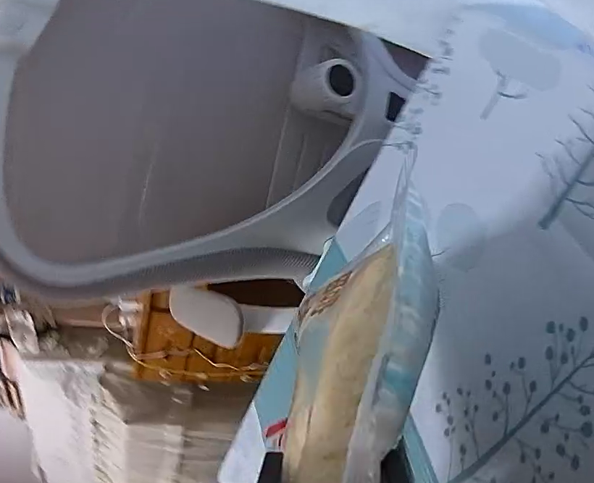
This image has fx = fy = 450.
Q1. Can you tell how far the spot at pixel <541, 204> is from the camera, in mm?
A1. 185 mm

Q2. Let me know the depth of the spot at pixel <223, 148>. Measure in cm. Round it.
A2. 44 cm

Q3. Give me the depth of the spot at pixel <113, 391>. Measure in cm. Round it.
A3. 145 cm

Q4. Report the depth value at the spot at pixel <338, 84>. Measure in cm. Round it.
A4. 41 cm

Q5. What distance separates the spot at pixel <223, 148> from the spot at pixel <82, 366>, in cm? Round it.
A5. 133 cm

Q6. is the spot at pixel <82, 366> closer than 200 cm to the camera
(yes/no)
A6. Yes

